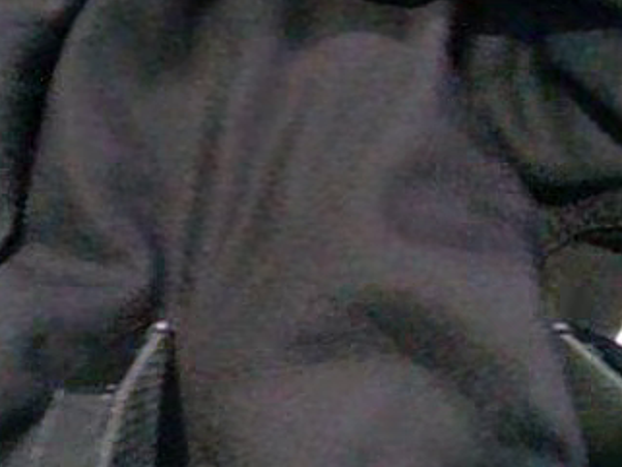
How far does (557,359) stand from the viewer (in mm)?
92

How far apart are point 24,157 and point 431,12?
67 mm

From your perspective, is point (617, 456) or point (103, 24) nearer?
point (617, 456)

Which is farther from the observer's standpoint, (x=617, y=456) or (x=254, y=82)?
(x=254, y=82)

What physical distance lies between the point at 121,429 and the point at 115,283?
0.113ft

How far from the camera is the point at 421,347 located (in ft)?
0.333

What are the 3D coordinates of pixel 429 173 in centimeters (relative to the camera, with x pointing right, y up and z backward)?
(1.6, 0.8, -10.7)

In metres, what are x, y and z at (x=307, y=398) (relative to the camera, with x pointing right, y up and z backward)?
(-0.001, -0.020, -0.096)

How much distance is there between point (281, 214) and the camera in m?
0.112

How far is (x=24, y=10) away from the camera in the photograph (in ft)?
0.420

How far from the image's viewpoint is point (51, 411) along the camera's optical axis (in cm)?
8.2

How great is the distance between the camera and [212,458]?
9.4 cm

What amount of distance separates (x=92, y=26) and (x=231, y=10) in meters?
0.022

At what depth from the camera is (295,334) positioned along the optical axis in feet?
0.343

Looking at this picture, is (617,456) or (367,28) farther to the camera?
(367,28)

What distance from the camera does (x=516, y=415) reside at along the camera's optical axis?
0.089 m

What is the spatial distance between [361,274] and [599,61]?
4.7 centimetres

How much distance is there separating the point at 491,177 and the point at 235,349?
0.142 feet

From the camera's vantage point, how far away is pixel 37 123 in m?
0.125

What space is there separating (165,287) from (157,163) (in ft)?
0.062

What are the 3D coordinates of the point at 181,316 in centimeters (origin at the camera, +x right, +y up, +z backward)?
(-1.9, -1.2, -11.1)
